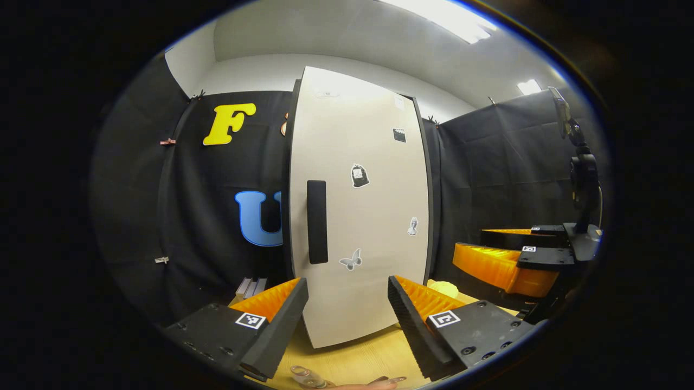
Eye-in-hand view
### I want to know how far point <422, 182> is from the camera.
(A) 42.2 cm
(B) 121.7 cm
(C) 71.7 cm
A

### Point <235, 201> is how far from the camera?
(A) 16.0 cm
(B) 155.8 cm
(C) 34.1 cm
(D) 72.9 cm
D

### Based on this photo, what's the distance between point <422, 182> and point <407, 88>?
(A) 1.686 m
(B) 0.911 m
A

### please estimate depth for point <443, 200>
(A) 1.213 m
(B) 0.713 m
A

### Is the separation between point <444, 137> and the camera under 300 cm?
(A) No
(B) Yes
B

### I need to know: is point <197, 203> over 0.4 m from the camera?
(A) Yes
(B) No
A

